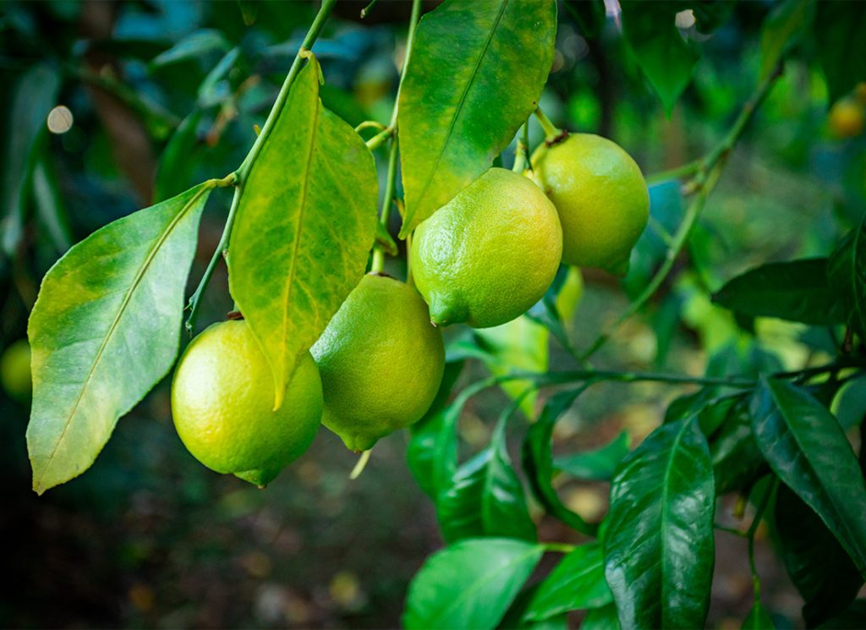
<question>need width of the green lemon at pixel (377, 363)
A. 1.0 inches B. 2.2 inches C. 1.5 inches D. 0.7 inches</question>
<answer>B.</answer>
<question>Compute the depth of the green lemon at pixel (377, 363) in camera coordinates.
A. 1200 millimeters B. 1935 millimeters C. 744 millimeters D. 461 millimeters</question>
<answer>D.</answer>
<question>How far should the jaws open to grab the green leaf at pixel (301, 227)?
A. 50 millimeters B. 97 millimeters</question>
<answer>A.</answer>
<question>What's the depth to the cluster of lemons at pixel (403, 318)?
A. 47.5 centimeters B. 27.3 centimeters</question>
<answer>A.</answer>
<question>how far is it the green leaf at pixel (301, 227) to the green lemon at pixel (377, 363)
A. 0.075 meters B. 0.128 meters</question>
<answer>A.</answer>
